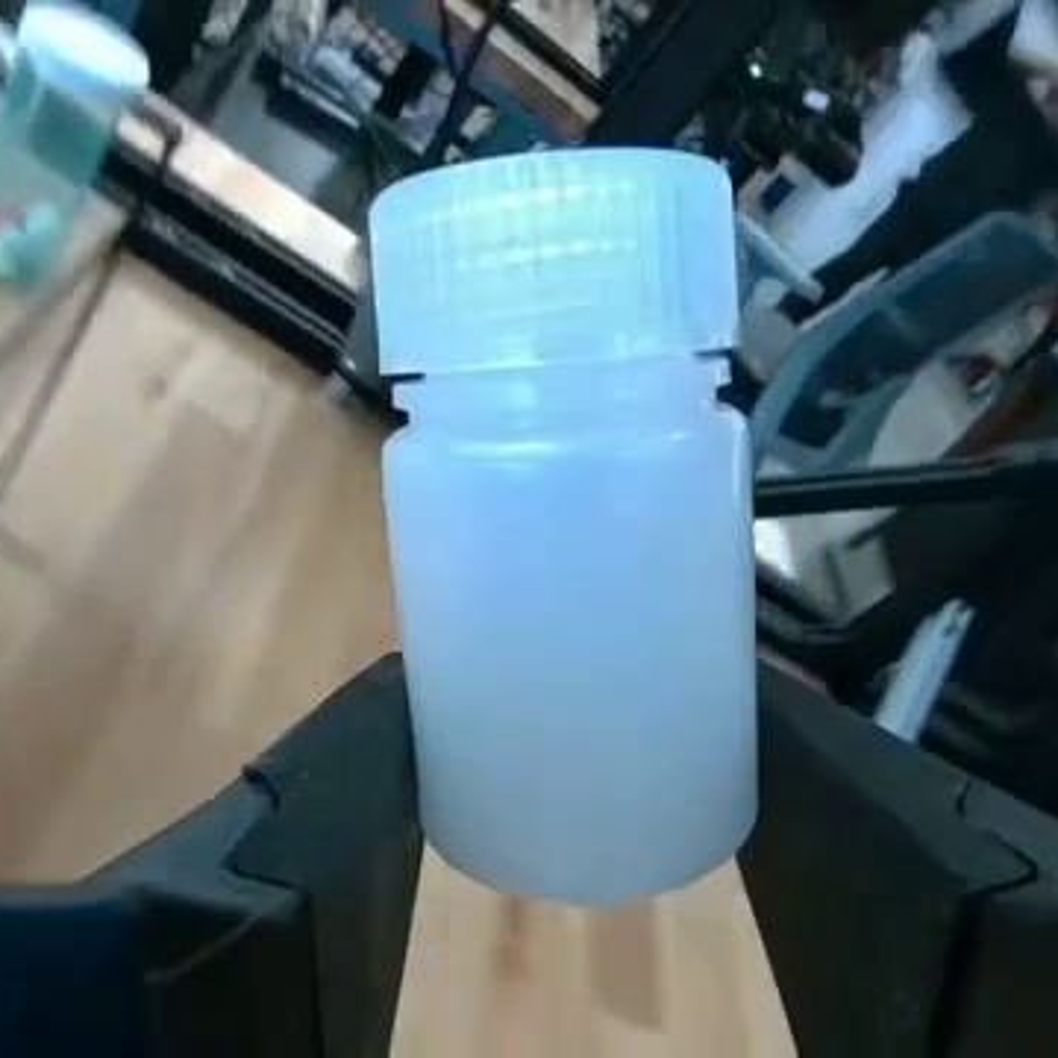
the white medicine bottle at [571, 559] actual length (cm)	6.7
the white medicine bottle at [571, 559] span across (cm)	3.4
